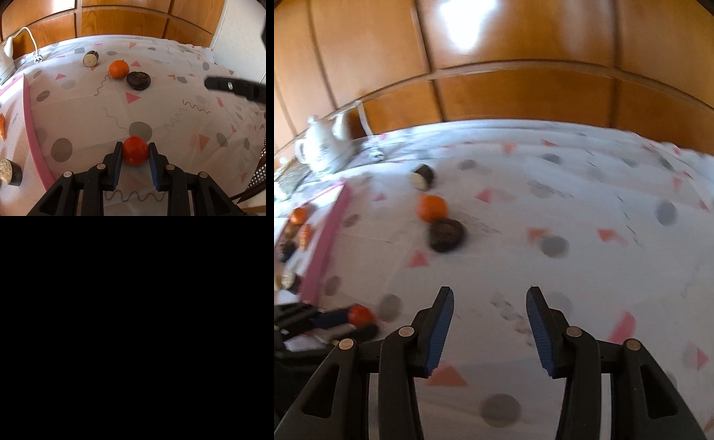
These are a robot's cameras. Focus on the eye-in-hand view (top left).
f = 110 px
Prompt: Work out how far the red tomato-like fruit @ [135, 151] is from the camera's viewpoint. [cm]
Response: Around 9.8 cm.

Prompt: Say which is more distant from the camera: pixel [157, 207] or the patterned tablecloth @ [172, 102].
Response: The patterned tablecloth @ [172, 102].

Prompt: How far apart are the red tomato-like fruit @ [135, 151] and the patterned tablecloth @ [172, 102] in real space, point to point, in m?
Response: Around 0.123 m.

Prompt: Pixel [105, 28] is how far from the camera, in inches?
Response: Around 13.8 in.

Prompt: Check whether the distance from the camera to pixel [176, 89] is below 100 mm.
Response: No.

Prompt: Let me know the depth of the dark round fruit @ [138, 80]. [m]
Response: Around 0.188 m.

